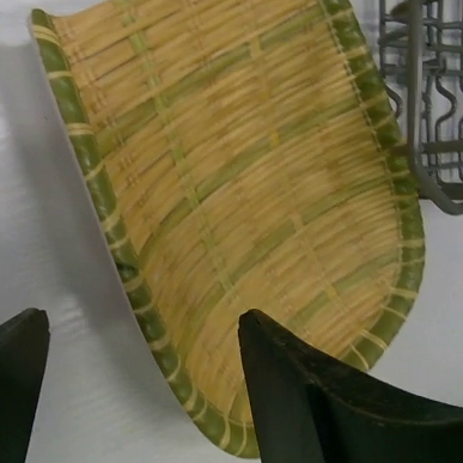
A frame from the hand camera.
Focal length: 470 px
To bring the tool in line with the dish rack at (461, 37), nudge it right.
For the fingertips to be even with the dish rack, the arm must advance 21.7 cm.
